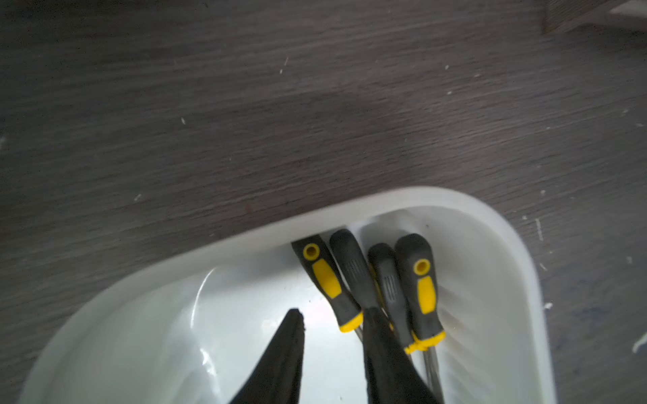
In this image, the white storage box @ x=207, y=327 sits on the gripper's left.
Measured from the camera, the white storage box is 11 centimetres away.
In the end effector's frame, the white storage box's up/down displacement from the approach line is 2 centimetres down.
